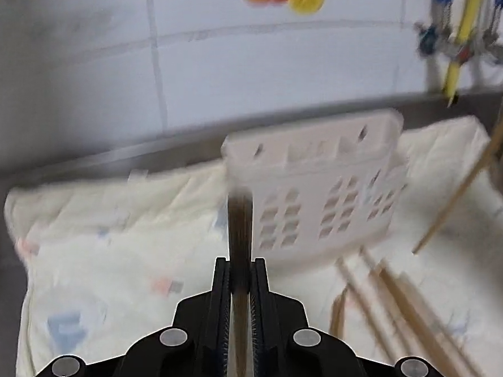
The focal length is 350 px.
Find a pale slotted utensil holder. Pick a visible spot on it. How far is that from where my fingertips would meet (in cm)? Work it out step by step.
Where the fingertips would meet: pixel (240, 271), depth ≈ 13.1 cm
Pale slotted utensil holder: pixel (317, 189), depth ≈ 30.0 cm
Ahead = object depth − fingertip depth = 30.0 − 13.1 = 16.9 cm
Right of the fingertips ≈ 6.7 cm
Down from the fingertips ≈ -2.7 cm
Distance = √(ahead² + right² + down²) = √(16.9² + 6.7² + (-2.7)²) = 18.4 cm
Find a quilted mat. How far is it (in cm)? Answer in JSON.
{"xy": [136, 245], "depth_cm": 38.7}
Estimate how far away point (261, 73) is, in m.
0.40
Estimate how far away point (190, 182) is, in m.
0.39
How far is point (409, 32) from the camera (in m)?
0.42
